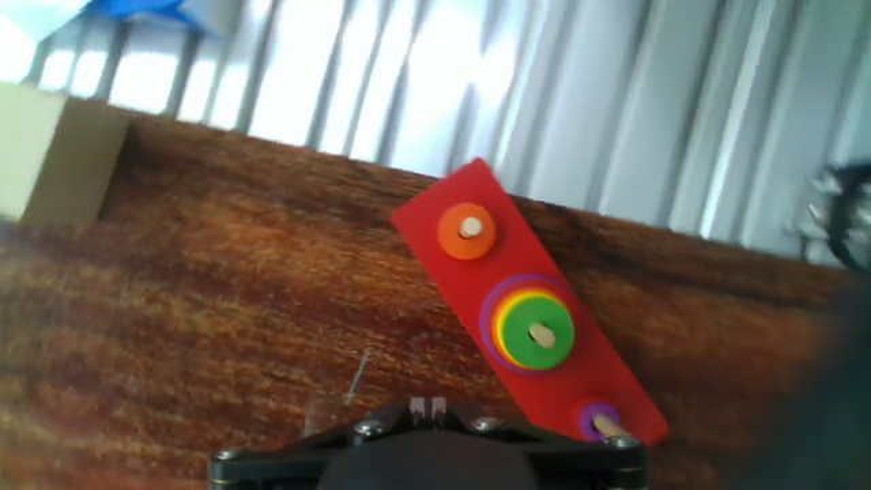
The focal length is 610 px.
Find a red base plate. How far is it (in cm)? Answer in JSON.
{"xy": [591, 380], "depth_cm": 32.7}
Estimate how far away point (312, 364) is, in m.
0.339
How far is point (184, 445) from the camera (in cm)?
33.8
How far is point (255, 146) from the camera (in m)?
0.340
